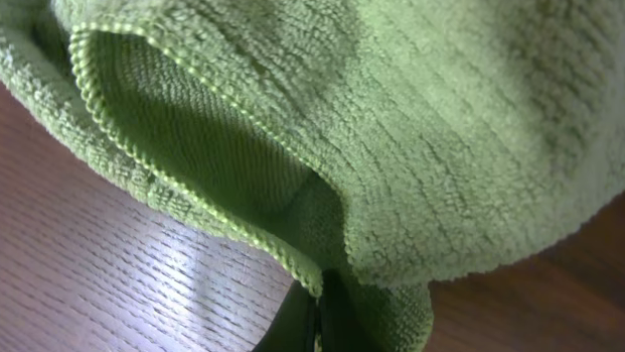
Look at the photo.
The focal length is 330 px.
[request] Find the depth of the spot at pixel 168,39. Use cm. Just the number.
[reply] 7.3
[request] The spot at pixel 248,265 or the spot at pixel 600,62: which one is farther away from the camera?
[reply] spot at pixel 248,265
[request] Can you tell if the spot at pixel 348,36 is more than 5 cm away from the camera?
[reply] yes
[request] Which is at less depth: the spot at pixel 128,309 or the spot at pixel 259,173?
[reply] spot at pixel 259,173
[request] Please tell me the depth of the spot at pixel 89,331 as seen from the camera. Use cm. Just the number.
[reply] 13.7
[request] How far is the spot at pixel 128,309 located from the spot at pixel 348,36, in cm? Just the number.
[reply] 13.5
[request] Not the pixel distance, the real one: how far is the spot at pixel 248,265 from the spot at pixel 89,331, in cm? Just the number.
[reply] 7.7
